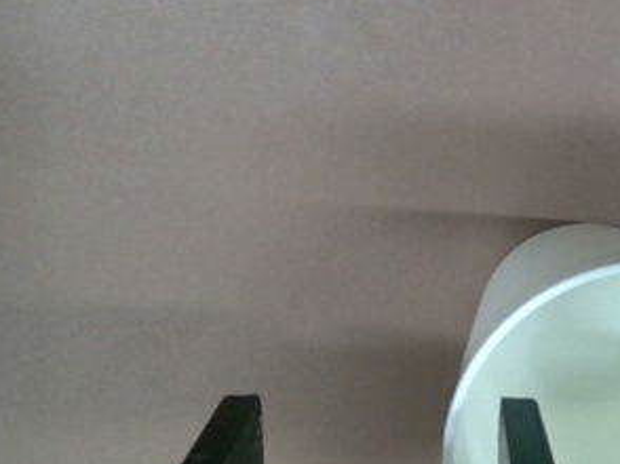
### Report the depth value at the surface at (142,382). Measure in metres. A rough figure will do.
0.25 metres

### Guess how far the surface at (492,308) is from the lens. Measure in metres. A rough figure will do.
0.18 metres

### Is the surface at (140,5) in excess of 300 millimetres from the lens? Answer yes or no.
no

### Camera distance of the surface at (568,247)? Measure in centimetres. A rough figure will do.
19 centimetres

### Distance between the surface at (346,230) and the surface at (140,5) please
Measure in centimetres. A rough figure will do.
8 centimetres

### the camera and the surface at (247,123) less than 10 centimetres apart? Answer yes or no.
no

